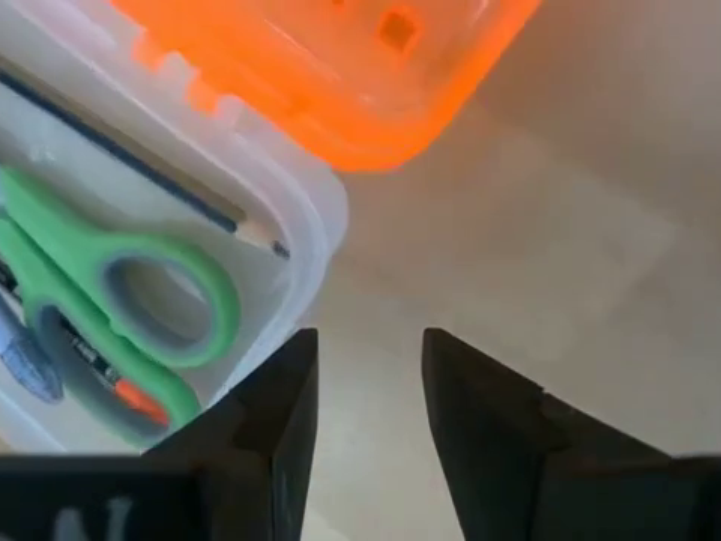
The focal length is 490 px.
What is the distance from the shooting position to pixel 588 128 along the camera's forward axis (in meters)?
0.106

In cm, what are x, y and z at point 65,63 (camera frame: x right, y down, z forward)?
(-8.8, -6.1, 14.1)

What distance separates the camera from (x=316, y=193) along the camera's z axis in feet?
0.427

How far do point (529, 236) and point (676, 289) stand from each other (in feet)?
0.107

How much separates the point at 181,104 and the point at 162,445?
10.3 cm

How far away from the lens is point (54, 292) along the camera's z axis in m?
0.152

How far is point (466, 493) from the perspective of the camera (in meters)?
0.088

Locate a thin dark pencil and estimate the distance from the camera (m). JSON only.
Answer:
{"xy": [123, 149], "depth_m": 0.134}

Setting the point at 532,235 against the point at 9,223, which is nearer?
the point at 532,235

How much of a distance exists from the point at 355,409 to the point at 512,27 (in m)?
0.109

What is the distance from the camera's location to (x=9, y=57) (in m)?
0.146

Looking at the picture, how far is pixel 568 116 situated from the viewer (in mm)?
106

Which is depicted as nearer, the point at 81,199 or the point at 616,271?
the point at 616,271

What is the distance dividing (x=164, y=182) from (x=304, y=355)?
72 millimetres

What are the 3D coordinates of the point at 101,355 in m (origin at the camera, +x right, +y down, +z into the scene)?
(-0.086, 0.028, 0.160)

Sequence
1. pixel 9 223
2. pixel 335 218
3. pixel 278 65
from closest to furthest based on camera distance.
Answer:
1. pixel 278 65
2. pixel 335 218
3. pixel 9 223

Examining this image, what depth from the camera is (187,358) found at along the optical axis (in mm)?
146

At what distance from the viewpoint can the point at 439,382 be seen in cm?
9.9
